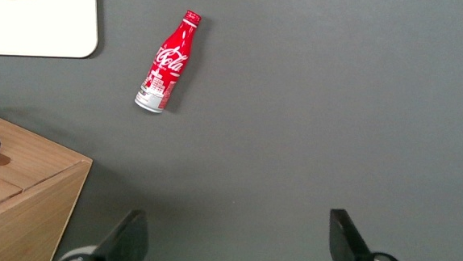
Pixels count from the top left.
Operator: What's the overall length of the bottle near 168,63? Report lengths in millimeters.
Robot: That's around 189 mm.
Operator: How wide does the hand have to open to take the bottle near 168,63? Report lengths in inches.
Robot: Maybe 2.0 in.
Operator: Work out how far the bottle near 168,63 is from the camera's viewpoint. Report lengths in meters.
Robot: Depth: 0.533 m.
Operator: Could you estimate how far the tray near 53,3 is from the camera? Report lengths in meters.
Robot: Depth: 0.562 m.
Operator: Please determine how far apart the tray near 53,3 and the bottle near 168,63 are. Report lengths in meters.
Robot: It's about 0.250 m.
